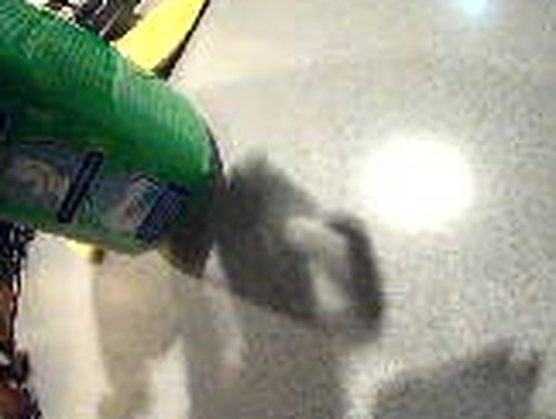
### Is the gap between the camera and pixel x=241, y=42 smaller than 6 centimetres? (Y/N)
N

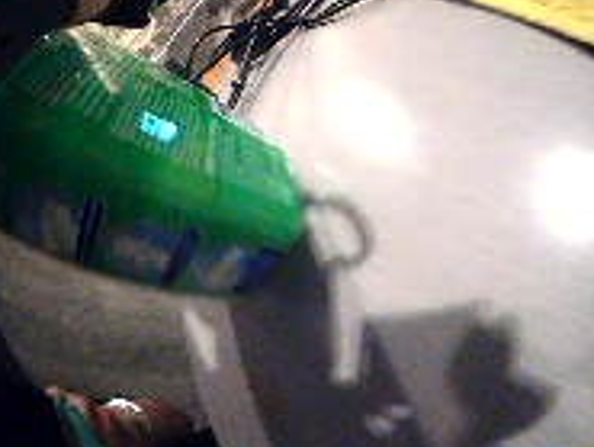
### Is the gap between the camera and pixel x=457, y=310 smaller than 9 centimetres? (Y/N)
Y

